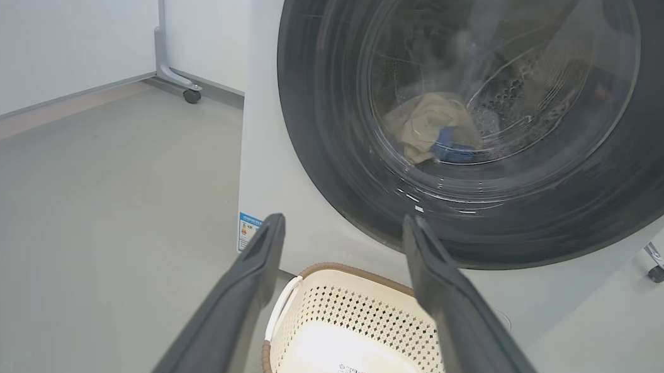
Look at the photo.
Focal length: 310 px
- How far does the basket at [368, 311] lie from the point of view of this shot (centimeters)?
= 53.1
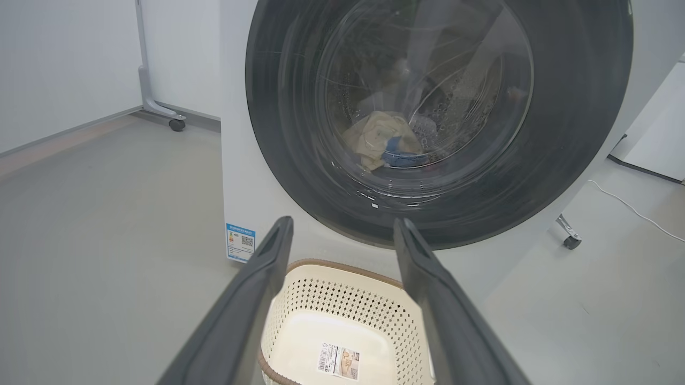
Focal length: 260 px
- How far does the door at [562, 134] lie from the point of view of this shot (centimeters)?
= 32.7
